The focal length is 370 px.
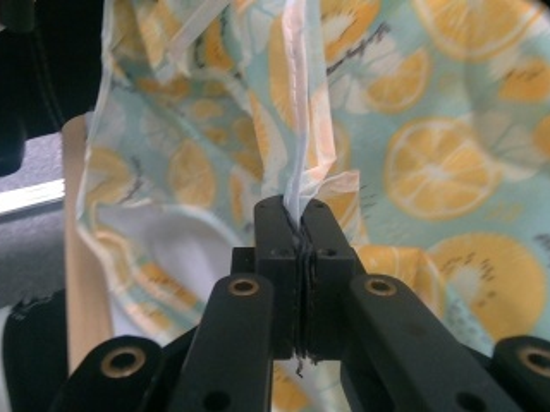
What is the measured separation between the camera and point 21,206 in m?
1.150

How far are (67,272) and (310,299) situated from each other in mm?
263

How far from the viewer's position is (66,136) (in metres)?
0.386

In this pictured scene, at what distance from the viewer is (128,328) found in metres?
0.240

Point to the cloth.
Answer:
(452, 172)

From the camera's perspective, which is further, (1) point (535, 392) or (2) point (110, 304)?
(2) point (110, 304)

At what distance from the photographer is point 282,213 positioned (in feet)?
0.325

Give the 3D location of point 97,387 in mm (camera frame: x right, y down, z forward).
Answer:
(-24, 24, 48)

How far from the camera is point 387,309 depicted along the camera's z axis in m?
0.064

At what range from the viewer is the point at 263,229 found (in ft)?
0.296

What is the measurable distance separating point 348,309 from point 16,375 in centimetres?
32.3

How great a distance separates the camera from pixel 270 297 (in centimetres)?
6.8

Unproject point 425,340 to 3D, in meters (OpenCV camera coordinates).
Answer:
(0.022, 0.020, 0.057)

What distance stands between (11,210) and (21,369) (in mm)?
1067

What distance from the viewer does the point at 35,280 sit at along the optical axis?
1.007 meters

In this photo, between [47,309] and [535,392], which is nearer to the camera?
[535,392]
